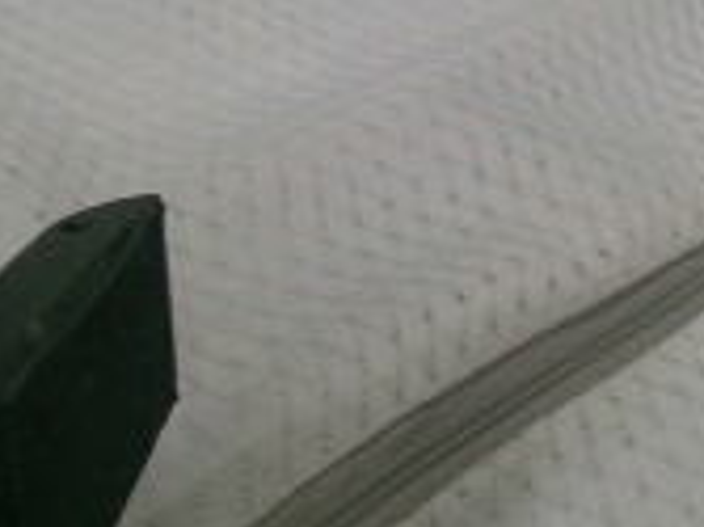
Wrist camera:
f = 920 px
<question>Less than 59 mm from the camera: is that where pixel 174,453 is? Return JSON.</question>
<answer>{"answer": false}</answer>
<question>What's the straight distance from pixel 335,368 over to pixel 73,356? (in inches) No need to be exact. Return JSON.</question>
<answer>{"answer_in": 3}</answer>
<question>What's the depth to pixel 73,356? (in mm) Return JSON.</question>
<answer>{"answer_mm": 77}</answer>
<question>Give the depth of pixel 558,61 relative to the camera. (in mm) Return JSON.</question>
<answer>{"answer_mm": 195}</answer>
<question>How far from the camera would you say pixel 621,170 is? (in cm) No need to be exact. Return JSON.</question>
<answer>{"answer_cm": 18}</answer>
